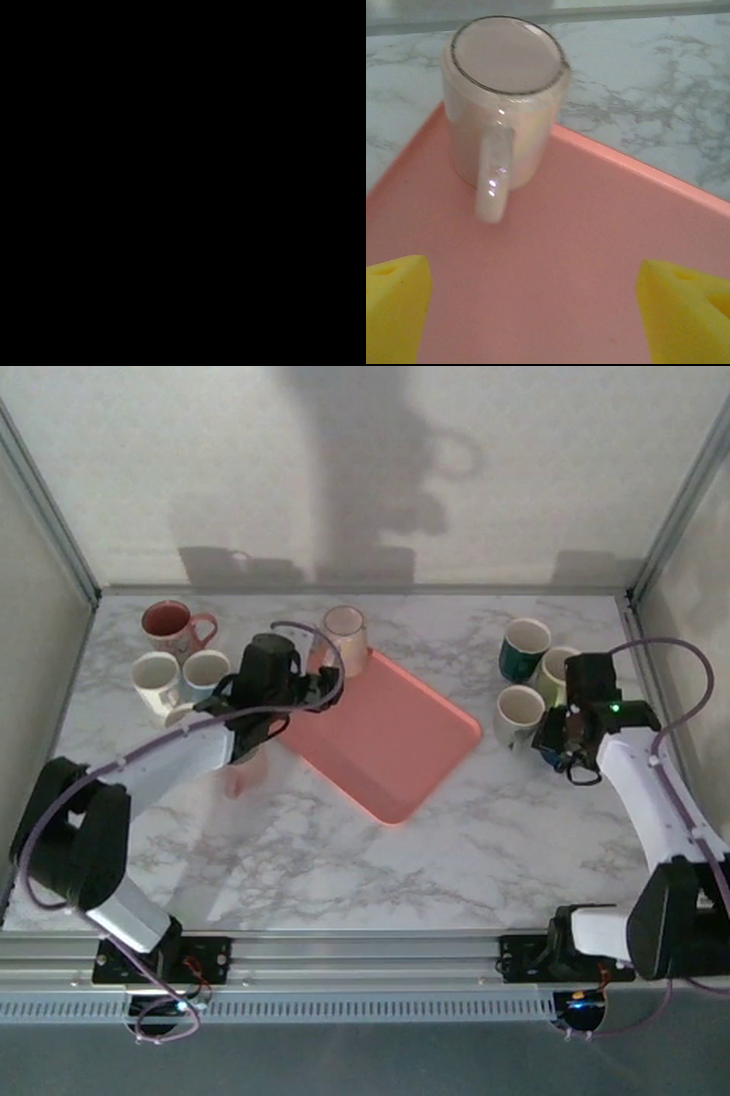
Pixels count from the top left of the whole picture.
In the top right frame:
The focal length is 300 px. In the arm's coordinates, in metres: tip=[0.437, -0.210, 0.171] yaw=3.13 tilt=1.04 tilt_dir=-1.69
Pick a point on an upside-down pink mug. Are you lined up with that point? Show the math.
Upside-down pink mug: at (505, 96)
Spot straight below the gripper: (497, 317)
Gap right in the image ≈ -0.011 m, ignoring height (the point only appears right of the landing spot because of the viewpoint)
Gap up in the image ≈ 0.107 m
Image right, in the arm's axes = (cos(yaw), sin(yaw)) = (cos(3.13), sin(3.13)) = (-1.000, 0.012)
Image up, in the arm's axes = (-sin(yaw), cos(yaw)) = (-0.012, -1.000)
Move = gap right · image right + gap up · image up = -0.011 · (-1.000, 0.012) + 0.107 · (-0.012, -1.000) = (0.010, -0.107) m
New position = tip + move = (0.437, -0.210) + (0.010, -0.107) = (0.447, -0.317) m
Length of the move = √(0.010² + (-0.107)²) = 0.107 m
Lined up (within 0.02 m)? 0.107 ≥ 0.02, so no
